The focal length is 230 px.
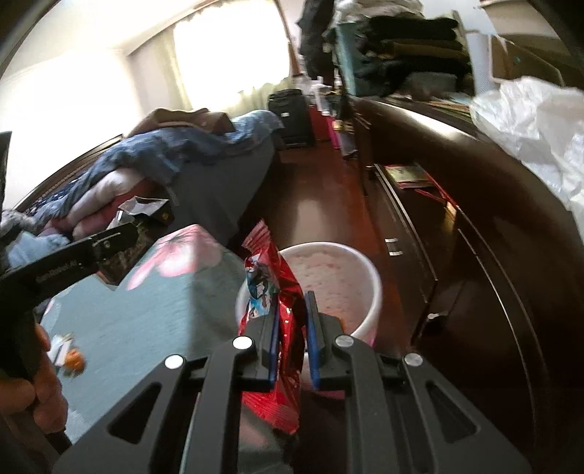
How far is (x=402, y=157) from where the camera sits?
0.746 m

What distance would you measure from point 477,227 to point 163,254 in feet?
1.548

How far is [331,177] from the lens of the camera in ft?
5.642

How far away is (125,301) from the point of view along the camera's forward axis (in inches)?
10.68

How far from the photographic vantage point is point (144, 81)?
2223 millimetres

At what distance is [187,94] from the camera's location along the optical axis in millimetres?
2448

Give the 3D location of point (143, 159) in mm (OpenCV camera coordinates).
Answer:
(-416, -231, 493)

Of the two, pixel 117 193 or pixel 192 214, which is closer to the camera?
pixel 117 193

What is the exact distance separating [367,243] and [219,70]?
9.663 feet

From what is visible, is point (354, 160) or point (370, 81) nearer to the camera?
point (370, 81)

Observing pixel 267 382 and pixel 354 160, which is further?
pixel 354 160

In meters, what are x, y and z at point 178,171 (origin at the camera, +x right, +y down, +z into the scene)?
(-0.342, -0.210, 0.586)

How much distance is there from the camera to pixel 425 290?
398 mm

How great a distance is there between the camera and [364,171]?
114.0cm

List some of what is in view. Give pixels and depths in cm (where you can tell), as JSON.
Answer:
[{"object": "bin", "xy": [339, 277], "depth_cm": 42.6}, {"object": "red snack wrapper", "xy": [281, 288], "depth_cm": 11.2}, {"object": "pack", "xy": [146, 226], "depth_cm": 16.1}, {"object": "orange scrap", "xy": [75, 359]}]

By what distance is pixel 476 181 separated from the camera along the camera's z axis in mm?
170

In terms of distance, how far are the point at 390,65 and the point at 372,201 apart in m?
0.737

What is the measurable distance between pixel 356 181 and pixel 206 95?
2487mm
